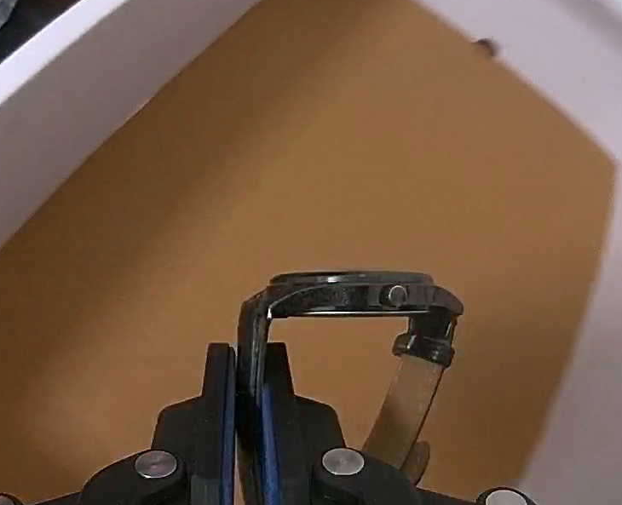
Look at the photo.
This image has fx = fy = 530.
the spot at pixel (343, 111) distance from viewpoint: 31.1 cm
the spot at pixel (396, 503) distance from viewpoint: 7.0 cm
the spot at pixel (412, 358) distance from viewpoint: 11.8 cm
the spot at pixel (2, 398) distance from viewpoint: 20.3 cm
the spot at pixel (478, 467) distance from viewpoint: 25.9 cm
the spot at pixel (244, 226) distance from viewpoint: 26.7 cm
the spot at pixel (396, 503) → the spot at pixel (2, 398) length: 20.4 cm
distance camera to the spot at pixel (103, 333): 22.8 cm
